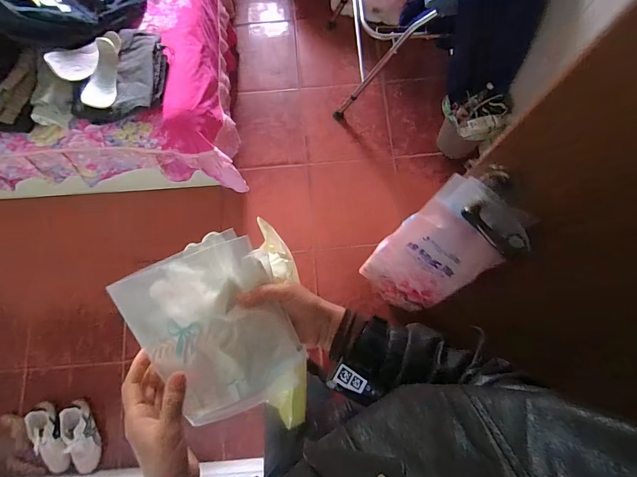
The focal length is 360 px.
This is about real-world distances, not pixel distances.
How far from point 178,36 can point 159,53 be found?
10.9 centimetres

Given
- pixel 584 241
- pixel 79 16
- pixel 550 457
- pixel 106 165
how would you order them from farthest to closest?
pixel 106 165 → pixel 79 16 → pixel 584 241 → pixel 550 457

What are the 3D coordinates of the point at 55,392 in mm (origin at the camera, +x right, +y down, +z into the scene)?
(-976, 570, 1324)

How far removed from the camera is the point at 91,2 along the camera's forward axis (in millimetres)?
1088

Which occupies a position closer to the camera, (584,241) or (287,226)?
(584,241)

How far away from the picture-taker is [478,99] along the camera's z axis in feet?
4.336

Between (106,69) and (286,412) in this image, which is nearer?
(286,412)

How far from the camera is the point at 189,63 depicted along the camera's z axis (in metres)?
1.156

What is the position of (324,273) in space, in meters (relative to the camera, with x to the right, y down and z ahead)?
(0.025, 0.148, 1.506)

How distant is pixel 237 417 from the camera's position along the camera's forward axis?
1366mm

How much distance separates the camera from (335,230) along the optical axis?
5.112 feet

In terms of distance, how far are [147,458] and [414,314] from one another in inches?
44.46

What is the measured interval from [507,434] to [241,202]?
1410 mm

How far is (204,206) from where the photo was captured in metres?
1.567

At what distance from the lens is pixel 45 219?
1485 mm

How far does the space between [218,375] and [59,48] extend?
3.593 feet

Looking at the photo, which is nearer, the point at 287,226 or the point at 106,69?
the point at 106,69

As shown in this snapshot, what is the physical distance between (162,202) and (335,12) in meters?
1.185

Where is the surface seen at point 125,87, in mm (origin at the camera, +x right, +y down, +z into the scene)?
(-560, -439, 1036)

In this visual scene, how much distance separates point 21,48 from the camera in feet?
3.254

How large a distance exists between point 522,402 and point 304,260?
1.291m

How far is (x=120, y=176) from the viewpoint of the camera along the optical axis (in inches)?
51.76

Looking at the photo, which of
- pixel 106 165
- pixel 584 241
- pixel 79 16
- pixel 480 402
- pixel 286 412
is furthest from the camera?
pixel 106 165
